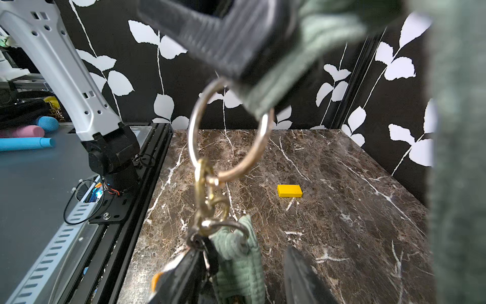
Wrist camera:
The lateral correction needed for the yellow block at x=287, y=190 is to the right.
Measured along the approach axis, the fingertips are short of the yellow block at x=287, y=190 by 11.5 in.
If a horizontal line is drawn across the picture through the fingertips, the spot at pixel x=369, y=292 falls below it.
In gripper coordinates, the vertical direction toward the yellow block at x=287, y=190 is down.
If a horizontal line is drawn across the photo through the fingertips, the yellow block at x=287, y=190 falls above it.
